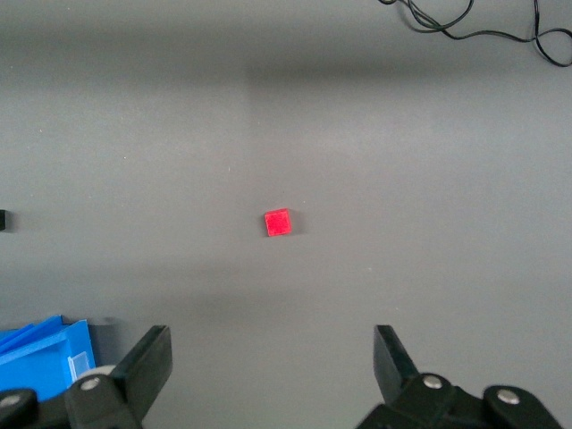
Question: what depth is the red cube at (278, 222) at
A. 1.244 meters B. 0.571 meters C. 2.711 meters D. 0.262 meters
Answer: B. 0.571 meters

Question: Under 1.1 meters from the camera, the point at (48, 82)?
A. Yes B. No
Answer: A. Yes

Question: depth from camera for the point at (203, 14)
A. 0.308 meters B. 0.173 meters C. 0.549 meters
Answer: C. 0.549 meters

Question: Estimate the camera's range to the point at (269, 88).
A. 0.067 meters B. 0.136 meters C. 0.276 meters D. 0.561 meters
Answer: D. 0.561 meters

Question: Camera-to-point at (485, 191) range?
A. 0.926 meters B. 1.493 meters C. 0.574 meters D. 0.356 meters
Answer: C. 0.574 meters

